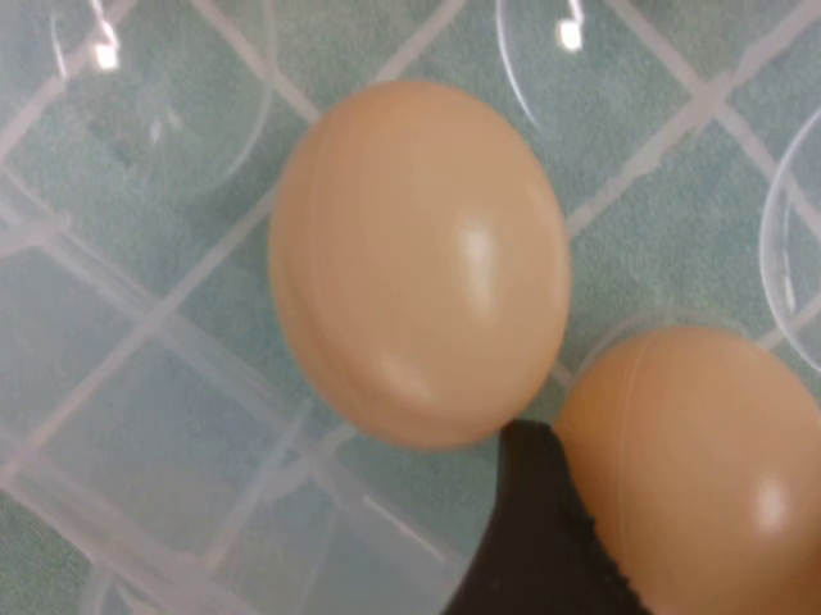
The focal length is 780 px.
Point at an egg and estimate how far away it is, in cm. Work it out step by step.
Pixel: (420, 256)
Edge pixels: (420, 82), (420, 447)
Apparent span = 447 - 82 = 365 px
True span ~ 5.0 cm
Distance = focal length * true span / apparent span = 780 * 5.0 / 365 = 10.7 cm
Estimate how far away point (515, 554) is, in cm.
7.5
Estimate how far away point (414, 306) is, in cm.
9.8
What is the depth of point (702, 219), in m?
0.133
